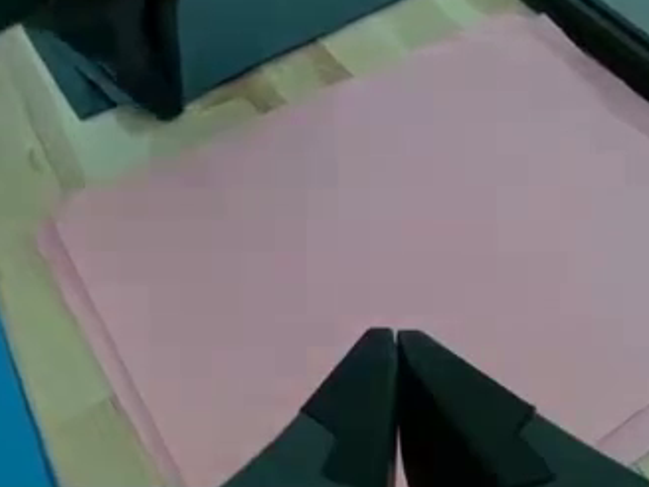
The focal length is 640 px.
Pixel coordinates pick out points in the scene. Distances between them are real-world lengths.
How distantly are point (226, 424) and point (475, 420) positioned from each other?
0.20m

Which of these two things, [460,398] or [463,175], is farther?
[463,175]

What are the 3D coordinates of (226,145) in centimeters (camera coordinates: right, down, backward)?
(-5.2, -5.2, -34.9)

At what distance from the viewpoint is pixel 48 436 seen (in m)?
0.26

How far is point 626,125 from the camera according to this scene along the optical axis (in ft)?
1.17

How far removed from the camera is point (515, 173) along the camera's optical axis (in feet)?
1.10

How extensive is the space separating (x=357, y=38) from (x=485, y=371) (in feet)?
0.77

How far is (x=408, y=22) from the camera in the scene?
418mm

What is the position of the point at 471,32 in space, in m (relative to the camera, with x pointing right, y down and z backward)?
(0.093, -0.132, -0.407)

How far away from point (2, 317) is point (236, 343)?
0.11 m

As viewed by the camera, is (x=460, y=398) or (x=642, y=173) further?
(x=642, y=173)

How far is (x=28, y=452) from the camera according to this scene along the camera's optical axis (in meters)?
0.25

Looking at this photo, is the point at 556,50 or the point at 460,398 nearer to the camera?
the point at 460,398

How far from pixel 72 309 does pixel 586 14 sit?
33.9 cm

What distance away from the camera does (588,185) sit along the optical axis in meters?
0.33

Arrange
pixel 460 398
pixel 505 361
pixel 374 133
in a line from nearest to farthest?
pixel 460 398
pixel 505 361
pixel 374 133

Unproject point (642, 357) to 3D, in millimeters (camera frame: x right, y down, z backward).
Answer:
(137, 49, -272)

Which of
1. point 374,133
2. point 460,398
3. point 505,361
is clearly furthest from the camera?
point 374,133

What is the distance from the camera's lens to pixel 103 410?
0.26 meters

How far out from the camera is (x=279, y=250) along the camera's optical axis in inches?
12.12

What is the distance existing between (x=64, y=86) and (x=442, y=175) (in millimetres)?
223

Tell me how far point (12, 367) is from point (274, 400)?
0.369 ft

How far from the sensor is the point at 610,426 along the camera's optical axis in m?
0.26
